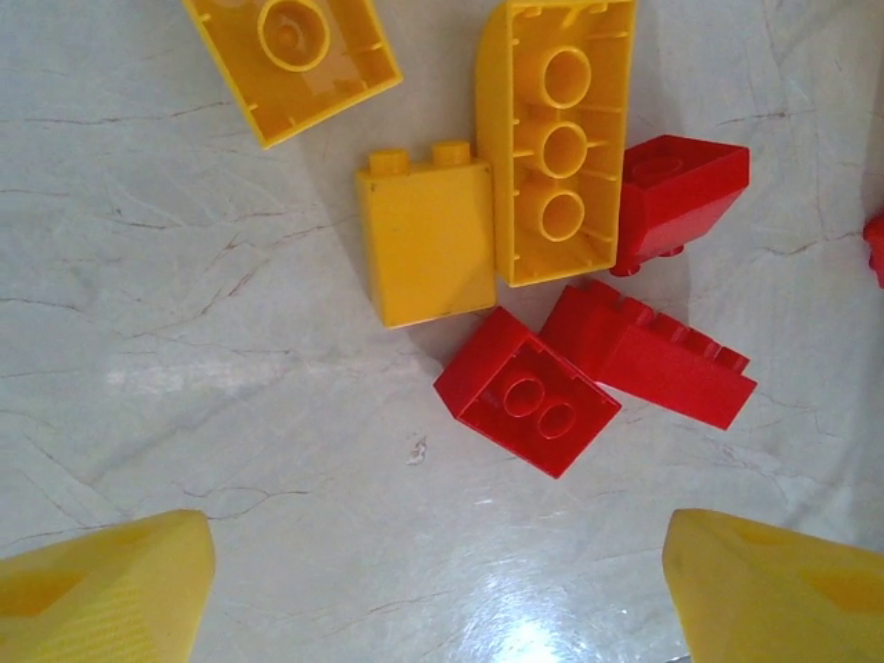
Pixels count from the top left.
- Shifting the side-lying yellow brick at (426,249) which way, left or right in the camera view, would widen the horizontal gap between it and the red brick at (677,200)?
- left
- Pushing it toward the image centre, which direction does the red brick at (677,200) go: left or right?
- left
